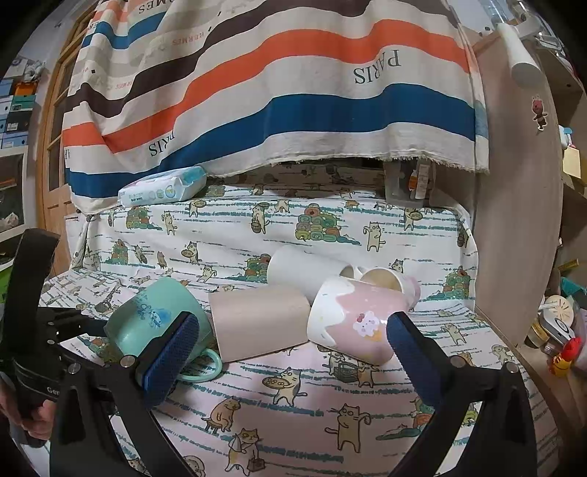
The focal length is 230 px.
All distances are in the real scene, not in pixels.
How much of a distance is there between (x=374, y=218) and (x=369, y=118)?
0.588 feet

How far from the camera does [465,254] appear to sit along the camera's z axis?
340mm

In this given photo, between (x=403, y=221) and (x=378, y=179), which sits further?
(x=378, y=179)

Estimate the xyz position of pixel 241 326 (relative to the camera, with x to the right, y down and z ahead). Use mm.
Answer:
(-51, 78, 211)

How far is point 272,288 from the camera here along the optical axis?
0.25 meters

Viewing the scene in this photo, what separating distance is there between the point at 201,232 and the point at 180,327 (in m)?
0.35

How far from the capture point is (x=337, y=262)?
1.025ft

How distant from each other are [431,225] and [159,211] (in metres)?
0.54

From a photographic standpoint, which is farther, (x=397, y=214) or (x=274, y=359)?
(x=397, y=214)

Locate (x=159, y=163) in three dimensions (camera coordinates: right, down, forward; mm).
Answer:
(-358, -225, 494)

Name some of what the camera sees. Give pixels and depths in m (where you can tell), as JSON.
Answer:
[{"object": "cat-print cloth", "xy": [294, 404], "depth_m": 0.169}, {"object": "wipes pack", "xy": [161, 187], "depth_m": 0.391}, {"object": "beige cup", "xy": [256, 323], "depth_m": 0.215}, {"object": "white cup", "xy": [301, 272], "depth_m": 0.315}, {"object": "striped hanging cloth", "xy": [274, 92], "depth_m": 0.299}, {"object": "wooden panel", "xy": [514, 220]}]

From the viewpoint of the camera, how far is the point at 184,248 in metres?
0.42

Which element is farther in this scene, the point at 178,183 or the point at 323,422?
the point at 178,183

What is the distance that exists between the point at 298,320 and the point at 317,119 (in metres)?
0.29

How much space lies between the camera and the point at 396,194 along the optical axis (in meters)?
0.35

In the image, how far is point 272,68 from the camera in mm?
289

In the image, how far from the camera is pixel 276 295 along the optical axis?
0.785 feet

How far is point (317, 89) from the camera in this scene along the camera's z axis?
0.29 meters
